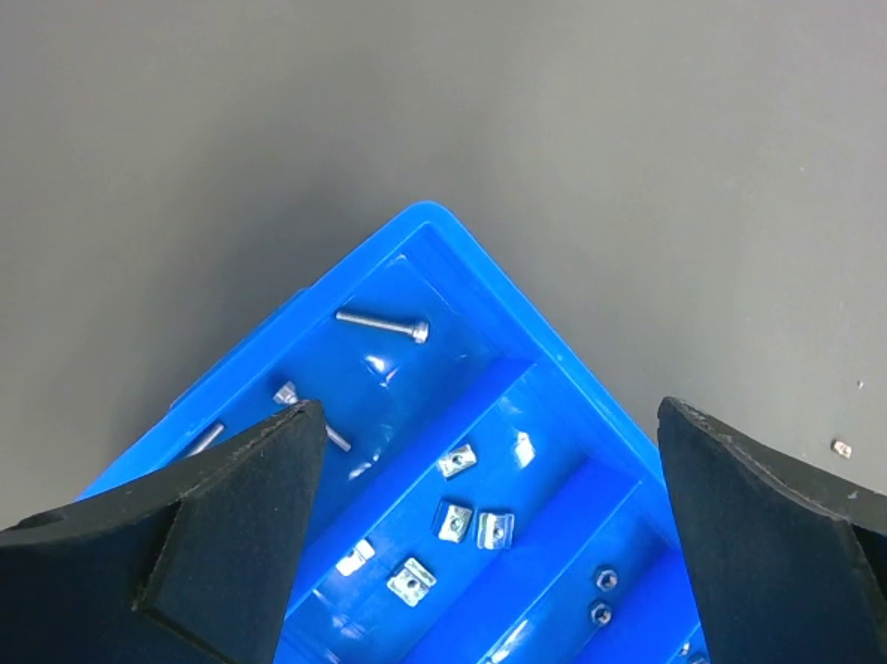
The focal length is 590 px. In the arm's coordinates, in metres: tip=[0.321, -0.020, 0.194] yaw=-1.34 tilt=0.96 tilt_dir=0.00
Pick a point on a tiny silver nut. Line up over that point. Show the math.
Tiny silver nut: at (605, 579)
Spot straight below the gripper: (396, 389)
Gap right in the picture ≈ 0.127 m
Gap up in the picture ≈ -0.116 m
Picture right, in the arm's axes = (cos(yaw), sin(yaw)) = (cos(-1.34), sin(-1.34)) = (0.229, -0.973)
Picture up, in the arm's axes = (-sin(yaw), cos(yaw)) = (0.973, 0.229)
Move = gap right × picture right + gap up × picture up = 0.127 × (0.229, -0.973) + (-0.116) × (0.973, 0.229) = (-0.084, -0.150) m
Target = tip + move = (0.321, -0.020) + (-0.084, -0.150) = (0.237, -0.170) m
Distance to move = √((-0.084)² + (-0.150)²) = 0.172 m
Lined up before the move (within 0.02 m)? 0.172 ≥ 0.02, so no
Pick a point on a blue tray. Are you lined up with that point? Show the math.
Blue tray: at (496, 385)
Spot straight below the gripper: (396, 389)
Gap right in the picture ≈ 0.043 m
Gap up in the picture ≈ 0.002 m
Picture right, in the arm's axes = (cos(yaw), sin(yaw)) = (cos(-1.34), sin(-1.34)) = (0.229, -0.973)
Picture up, in the arm's axes = (-sin(yaw), cos(yaw)) = (0.973, 0.229)
Move = gap right × picture right + gap up × picture up = 0.043 × (0.229, -0.973) + 0.002 × (0.973, 0.229) = (0.012, -0.041) m
Target = tip + move = (0.321, -0.020) + (0.012, -0.041) = (0.333, -0.061) m
Distance to move = √(0.012² + (-0.041)²) = 0.043 m
Lined up (within 0.02 m)? 0.043 ≥ 0.02, so no
